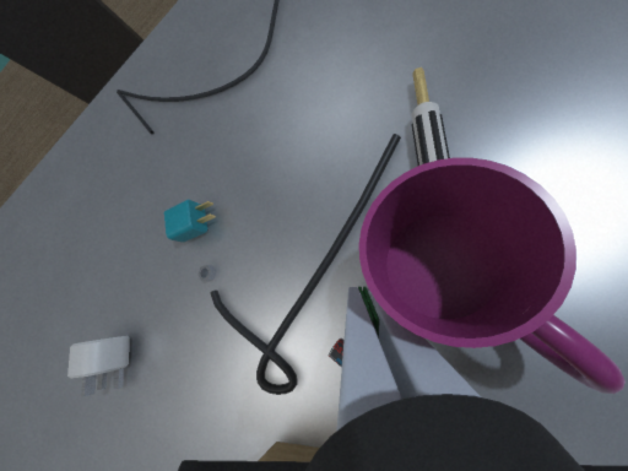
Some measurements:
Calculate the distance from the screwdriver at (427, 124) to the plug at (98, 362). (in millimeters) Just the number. 311
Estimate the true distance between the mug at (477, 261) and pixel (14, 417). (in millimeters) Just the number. 487
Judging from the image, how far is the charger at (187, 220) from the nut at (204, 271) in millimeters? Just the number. 47
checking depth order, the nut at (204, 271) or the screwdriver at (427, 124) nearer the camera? screwdriver
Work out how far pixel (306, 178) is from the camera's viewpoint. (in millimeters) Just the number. 217
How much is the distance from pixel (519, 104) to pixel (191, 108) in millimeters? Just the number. 294
